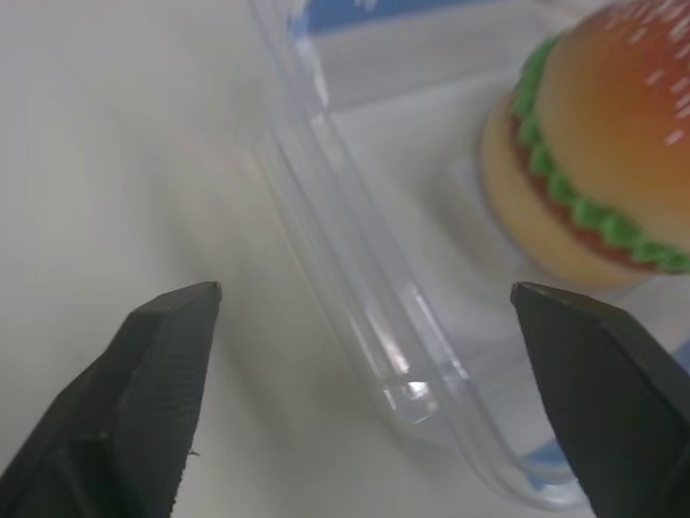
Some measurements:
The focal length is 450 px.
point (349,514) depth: 5.1 inches
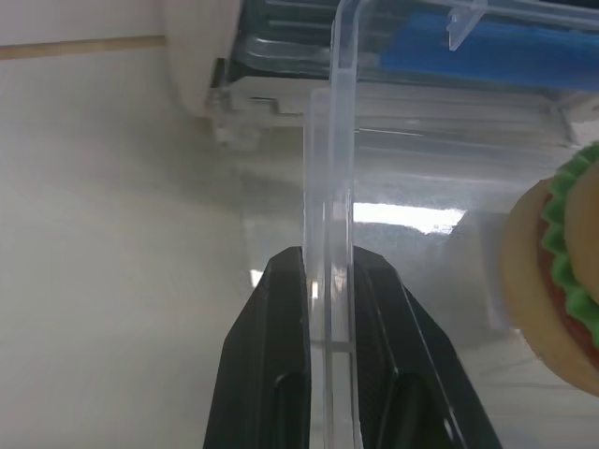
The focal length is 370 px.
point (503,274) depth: 5.5 inches
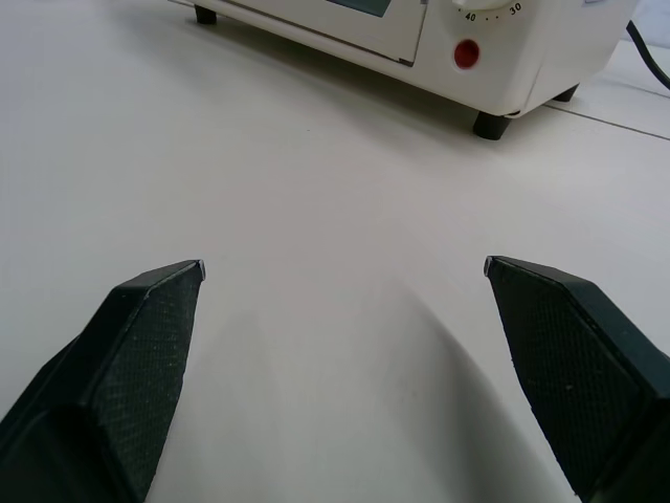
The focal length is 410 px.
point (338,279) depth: 5.2 inches
